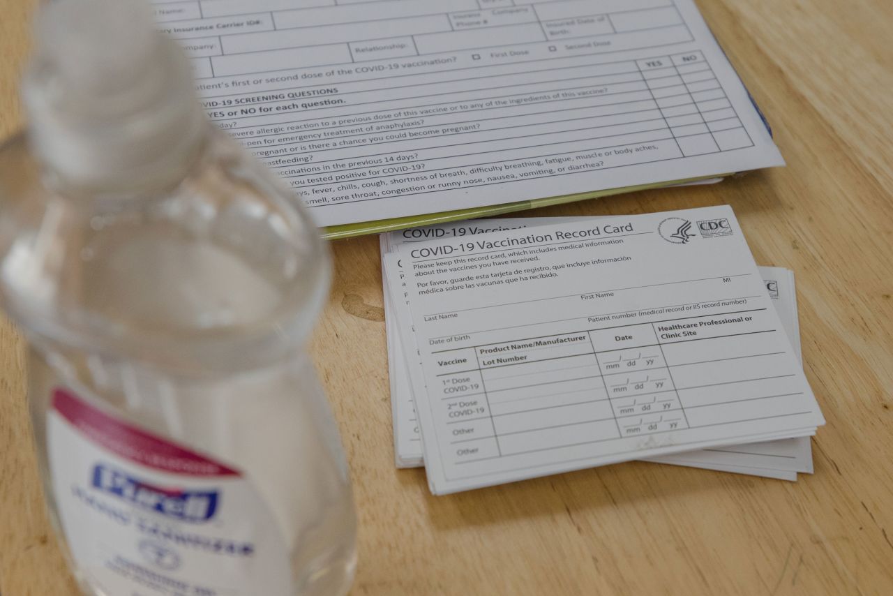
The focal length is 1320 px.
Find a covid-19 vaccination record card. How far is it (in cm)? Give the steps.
Location: (591, 346)
Opposite edges: (405, 343), (788, 338)
Span in pixels = sqrt((788 - 405)^2 + (343 - 338)^2) = 383 px
Real span: about 10.2 cm
Distance from the camera = focal length * real span / span in pixels = 1320 * 10.2 / 383 = 35.2 cm
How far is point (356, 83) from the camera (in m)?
0.413
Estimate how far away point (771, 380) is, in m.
0.351
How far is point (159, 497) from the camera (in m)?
0.264
